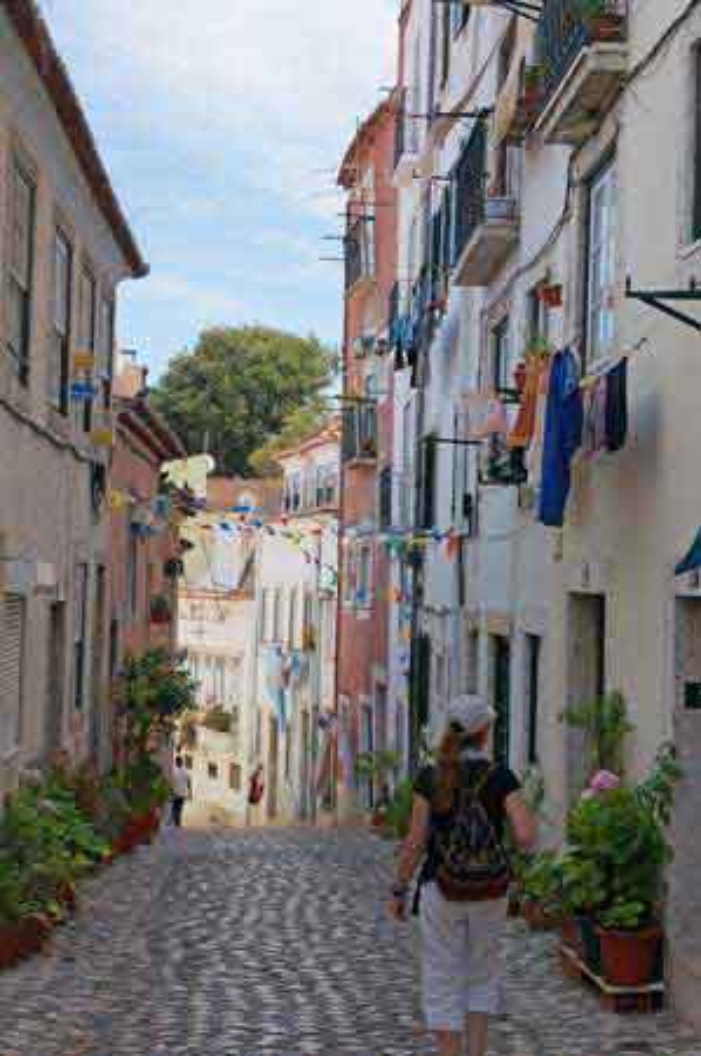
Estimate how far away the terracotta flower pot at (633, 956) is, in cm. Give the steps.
Endpoints: (599, 955), (659, 955)
Real size: about 30.8 cm
Size in the image = 659 - 599 = 60 px
Focal length: about 1760 px
Depth = focal length * real size / size in the image = 1760 * 30.8 / 60 = 903.5 cm
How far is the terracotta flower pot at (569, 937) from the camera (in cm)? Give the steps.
Endpoints: (573, 917), (576, 952)
Real size: about 20.4 cm
Size in the image = sqrt((576 - 573)^2 + (952 - 917)^2) = 35 px
Depth = focal length * real size / size in the image = 1760 * 20.4 / 35 = 1025.8 cm
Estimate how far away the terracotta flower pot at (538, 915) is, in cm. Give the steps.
Endpoints: (521, 907), (558, 925)
Real size: about 28.3 cm
Size in the image = sqrt((558 - 521)^2 + (925 - 907)^2) = 41 px
Depth = focal length * real size / size in the image = 1760 * 28.3 / 41 = 1214.8 cm
